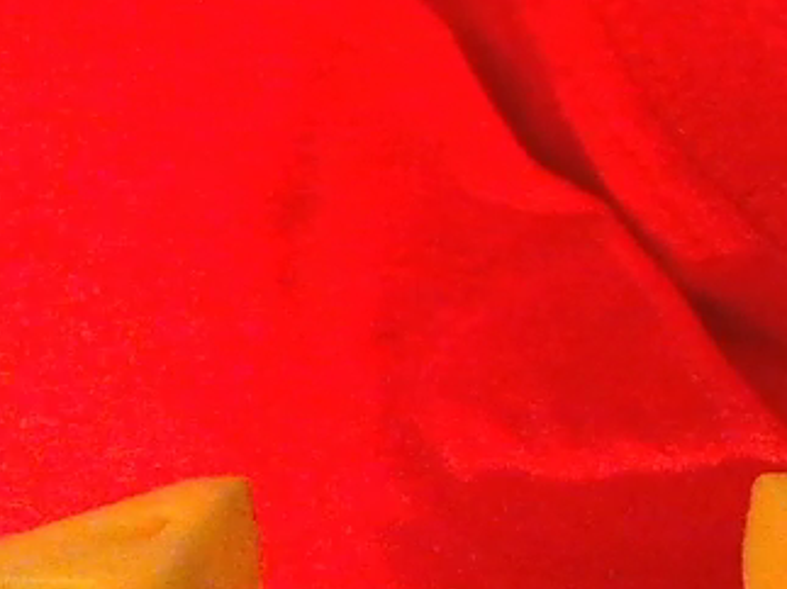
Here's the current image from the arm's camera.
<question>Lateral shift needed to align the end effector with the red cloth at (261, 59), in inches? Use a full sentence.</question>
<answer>Seen from the wrist camera, the red cloth at (261, 59) is offset from the fingertips by 1.2 inches to the left.</answer>
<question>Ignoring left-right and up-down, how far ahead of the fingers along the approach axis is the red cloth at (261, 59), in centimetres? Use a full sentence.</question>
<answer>Along the gripper's pointing direction, the red cloth at (261, 59) lies ahead of the fingertips by 4.6 centimetres.</answer>
